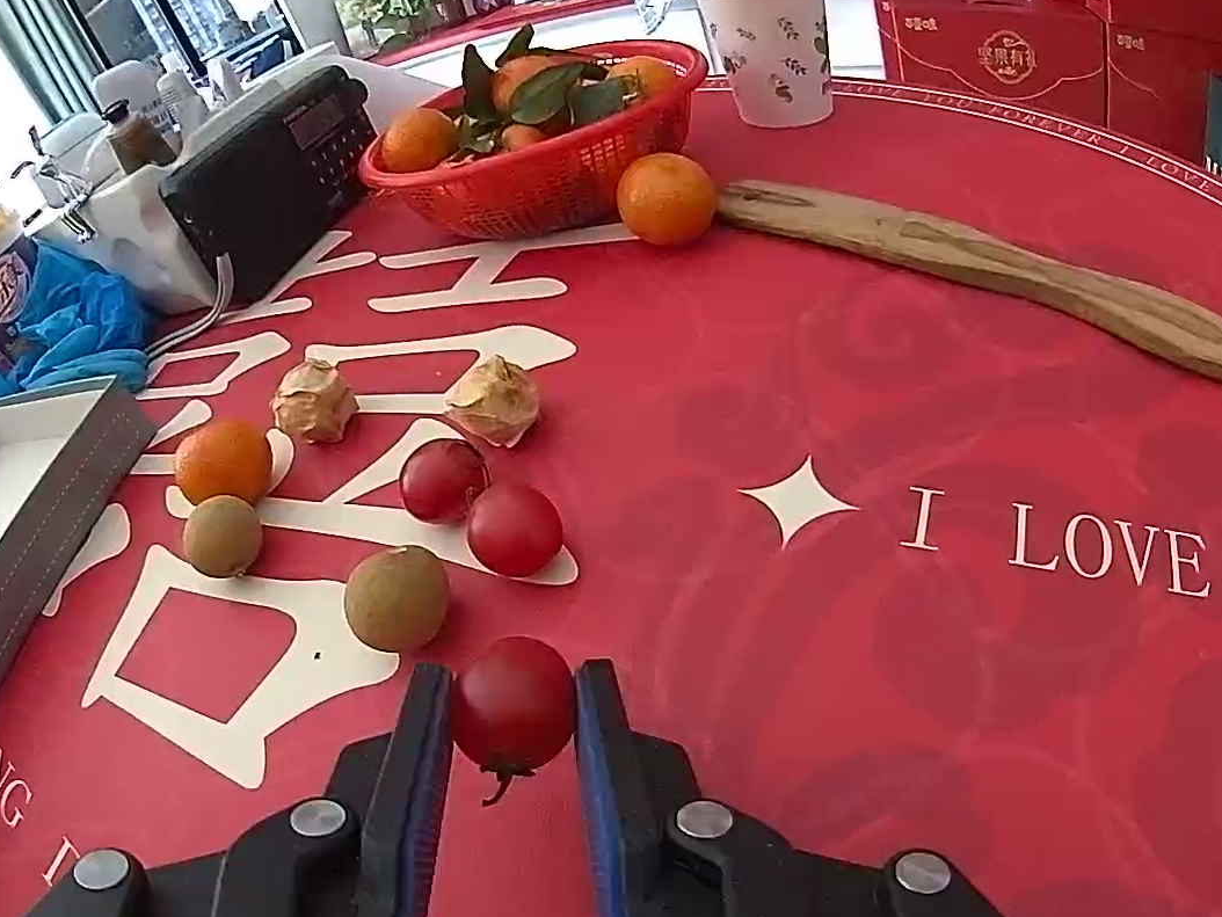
[request] Would you mind estimating how wide the brownish-green round fruit is (millimeters)?
[reply] 26 mm
[request] Could you figure out which of the long wooden stick and the red printed tablecloth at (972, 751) is farther away?
A. the red printed tablecloth
B. the long wooden stick
[reply] B.
[request] I'd like the distance from the camera to the brownish-green round fruit.
A. 67 mm
B. 164 mm
C. 43 mm
D. 105 mm
[reply] B.
[request] I'd like the distance from the camera to the small red tomato.
A. 375 mm
B. 111 mm
C. 204 mm
[reply] B.
